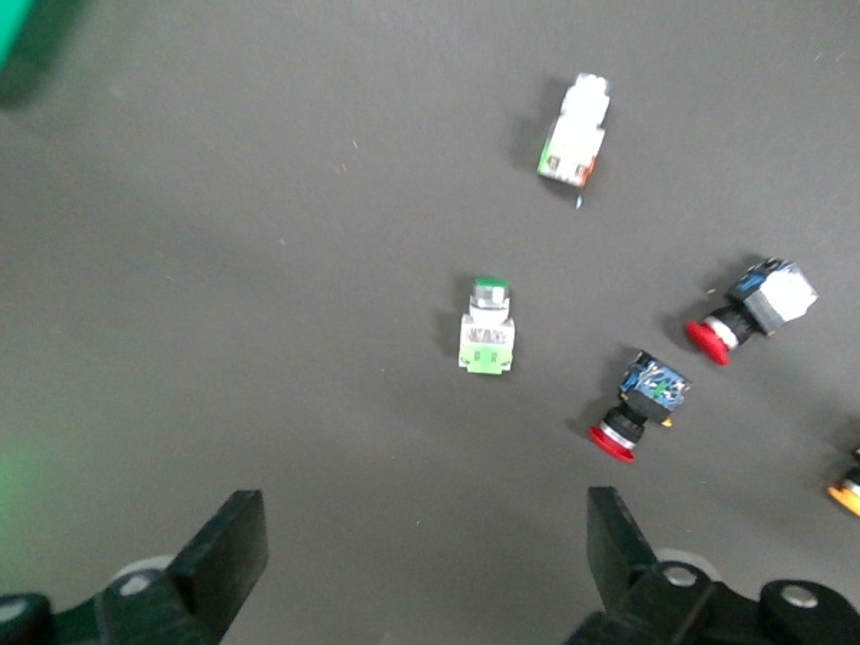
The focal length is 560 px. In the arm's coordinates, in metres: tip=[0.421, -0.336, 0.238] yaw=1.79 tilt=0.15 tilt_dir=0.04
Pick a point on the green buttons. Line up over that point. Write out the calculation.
Green buttons: pixel (488, 326)
Going straight down, the gripper lands at: (457, 322)
Offset right in the picture: about 0.022 m
Offset up in the picture: about 0.004 m
Picture right, in the arm's axes = (cos(yaw), sin(yaw)) = (cos(1.79), sin(1.79)) = (-0.217, 0.976)
Picture up, in the arm's axes = (-sin(yaw), cos(yaw)) = (-0.976, -0.217)
Move = offset right * picture right + offset up * picture up = 0.022 * (-0.217, 0.976) + 0.004 * (-0.976, -0.217) = (-0.009, 0.021) m
Target = tip + move = (0.421, -0.336) + (-0.009, 0.021) = (0.412, -0.315) m
Length of the move = sqrt((-0.009)^2 + 0.021^2) = 0.023 m
Already lined up (within 0.02 m)? 0.023 >= 0.02, so no
